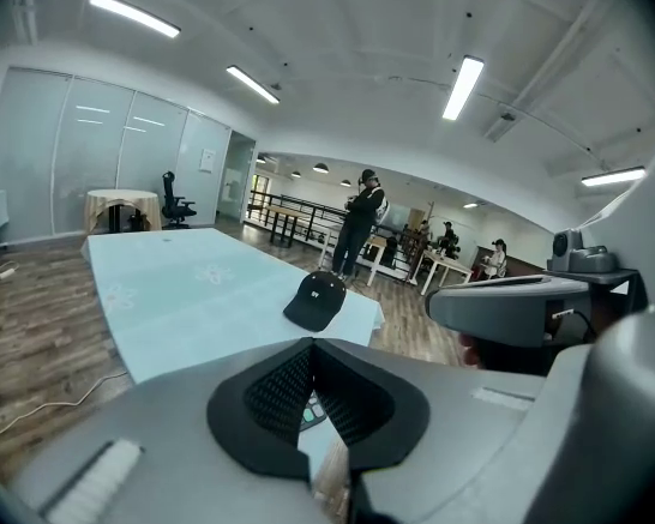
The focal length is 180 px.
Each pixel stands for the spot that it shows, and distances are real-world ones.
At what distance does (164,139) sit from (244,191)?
2422 mm

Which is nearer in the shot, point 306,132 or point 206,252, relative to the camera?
point 206,252

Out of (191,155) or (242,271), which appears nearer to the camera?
(242,271)

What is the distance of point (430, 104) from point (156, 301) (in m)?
4.54

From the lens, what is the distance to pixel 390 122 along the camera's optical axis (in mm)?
3080

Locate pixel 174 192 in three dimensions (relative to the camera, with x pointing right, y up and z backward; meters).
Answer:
(-2.931, 1.320, -2.645)

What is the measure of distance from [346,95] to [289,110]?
1516mm

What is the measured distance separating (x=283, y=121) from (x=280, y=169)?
196.1cm

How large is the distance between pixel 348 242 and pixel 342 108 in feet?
10.56

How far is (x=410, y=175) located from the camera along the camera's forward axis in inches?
128.71

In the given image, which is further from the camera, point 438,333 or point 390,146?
point 390,146

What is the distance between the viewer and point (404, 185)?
518.4 cm

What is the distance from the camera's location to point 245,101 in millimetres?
3040

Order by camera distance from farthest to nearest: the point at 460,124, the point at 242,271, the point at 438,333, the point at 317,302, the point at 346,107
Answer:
the point at 346,107
the point at 460,124
the point at 438,333
the point at 242,271
the point at 317,302

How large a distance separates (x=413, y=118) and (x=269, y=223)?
4487 millimetres

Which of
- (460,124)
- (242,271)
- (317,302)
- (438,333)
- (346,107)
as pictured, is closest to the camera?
(317,302)

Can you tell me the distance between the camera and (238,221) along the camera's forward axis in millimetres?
4694

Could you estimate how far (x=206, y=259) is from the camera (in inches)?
28.15

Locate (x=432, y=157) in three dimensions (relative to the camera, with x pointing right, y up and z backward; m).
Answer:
(2.119, 2.037, -3.019)

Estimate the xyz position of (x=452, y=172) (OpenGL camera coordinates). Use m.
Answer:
(2.498, 1.729, -2.957)

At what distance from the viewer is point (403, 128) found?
3.04m

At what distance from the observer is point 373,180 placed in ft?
7.71

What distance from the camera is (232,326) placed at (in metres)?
0.43
